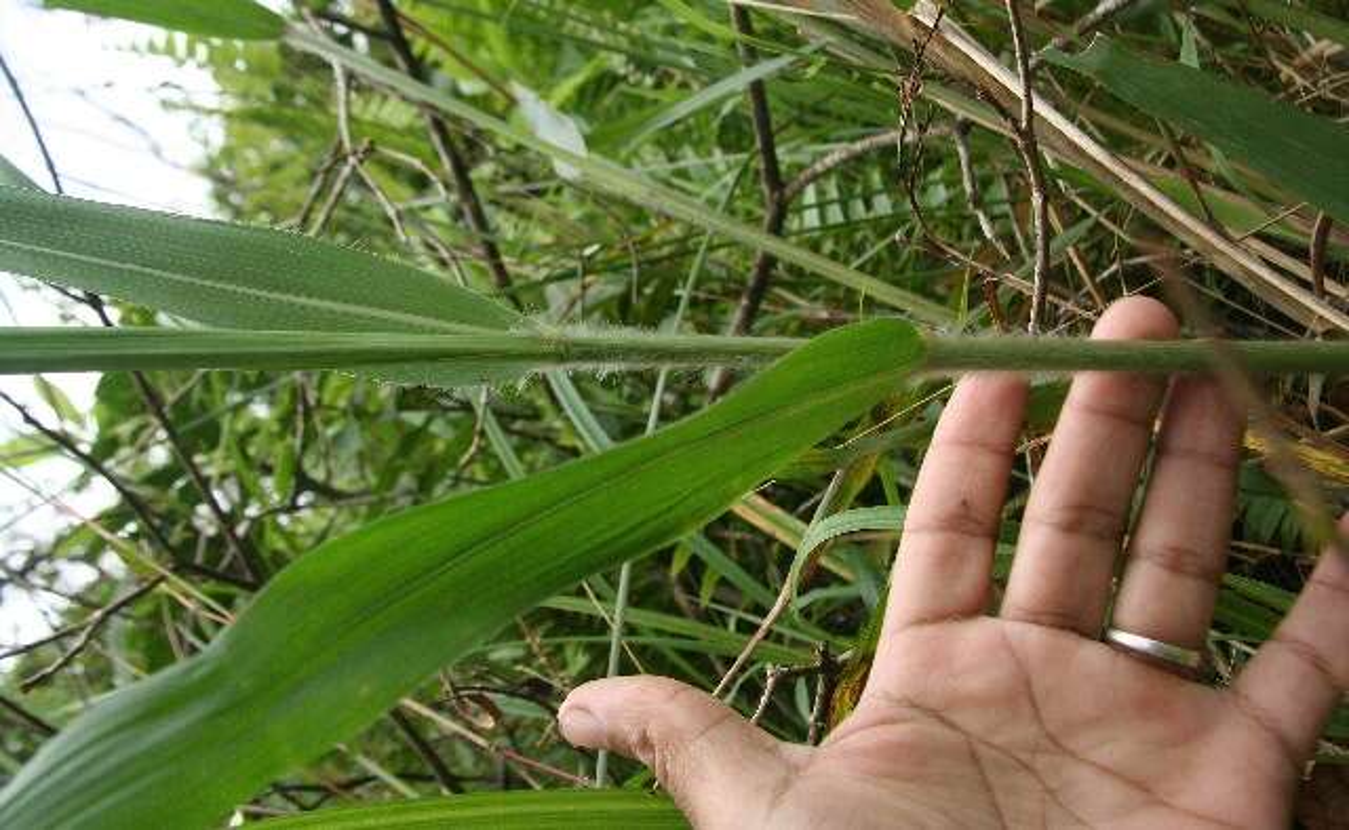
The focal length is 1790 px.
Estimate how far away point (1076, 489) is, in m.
0.366
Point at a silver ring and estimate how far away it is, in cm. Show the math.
Position in the image: (1158, 651)
Edges: (1105, 633), (1202, 668)
Size in pixels = √((1202 - 1105)² + (668 - 633)²) = 103 px
Real size ≈ 2.1 cm
Depth = focal length × real size / size in pixels = 1790 × 2.1 / 103 = 36.5 cm
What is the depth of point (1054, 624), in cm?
37.0
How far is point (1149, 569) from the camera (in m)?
0.365
